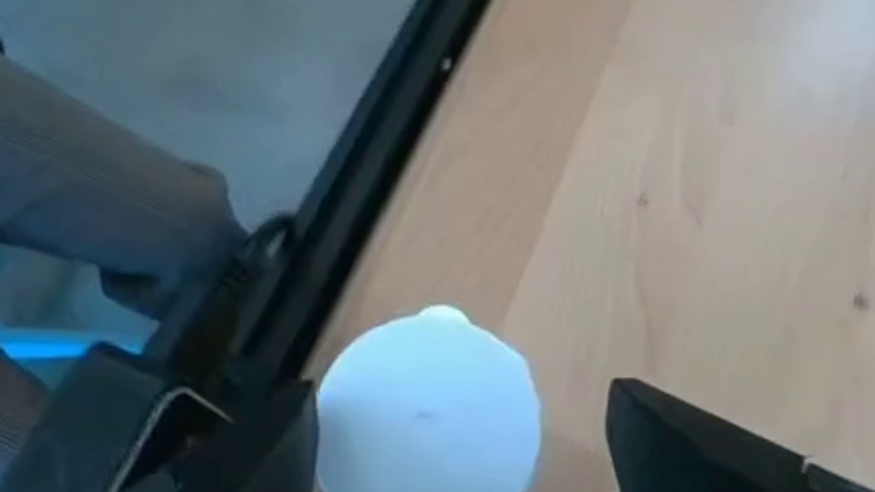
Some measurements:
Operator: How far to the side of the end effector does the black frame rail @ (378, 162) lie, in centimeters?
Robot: 2.3 centimeters left.
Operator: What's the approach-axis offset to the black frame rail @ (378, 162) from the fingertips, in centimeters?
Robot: 13.9 centimeters.
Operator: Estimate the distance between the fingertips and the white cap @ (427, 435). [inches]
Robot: 0.4 inches.
